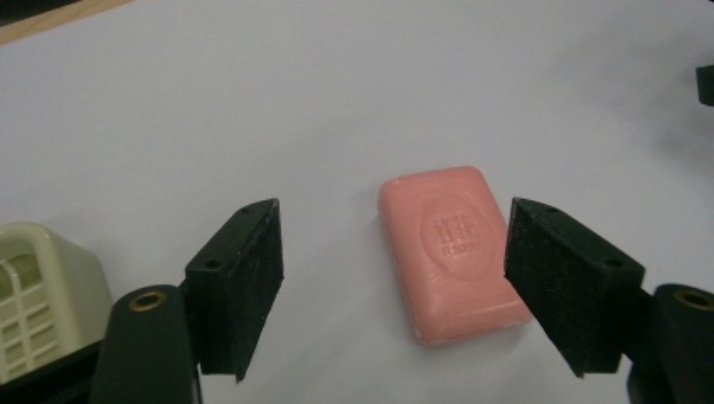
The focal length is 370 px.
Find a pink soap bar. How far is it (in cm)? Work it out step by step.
Pixel: (442, 217)
Edge pixels: (430, 172), (475, 333)
Span in pixels = sqrt((475 - 430)^2 + (333 - 172)^2) = 167 px
Actual span ≈ 7.3 cm
Depth = focal length * actual span / span in pixels = 370 * 7.3 / 167 = 16.2 cm
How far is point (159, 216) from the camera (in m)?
0.196
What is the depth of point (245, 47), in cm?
27.2
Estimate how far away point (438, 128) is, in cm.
23.0
